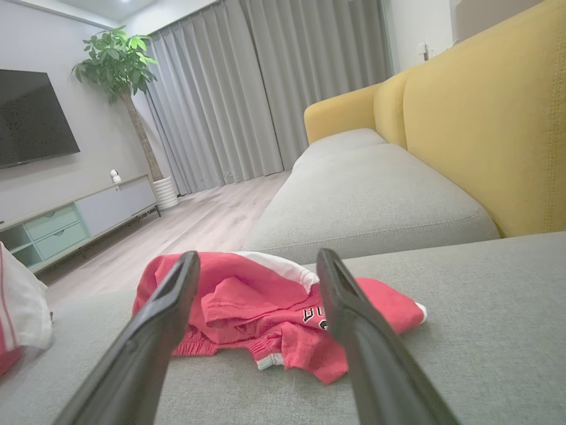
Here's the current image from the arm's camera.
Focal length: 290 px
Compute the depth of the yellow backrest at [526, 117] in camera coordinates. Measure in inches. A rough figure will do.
20 in
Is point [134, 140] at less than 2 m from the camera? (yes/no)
no
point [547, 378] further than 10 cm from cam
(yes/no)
yes
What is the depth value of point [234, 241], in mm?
1801 mm
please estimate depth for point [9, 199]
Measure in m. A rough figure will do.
2.01 m
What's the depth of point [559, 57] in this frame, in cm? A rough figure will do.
45 cm
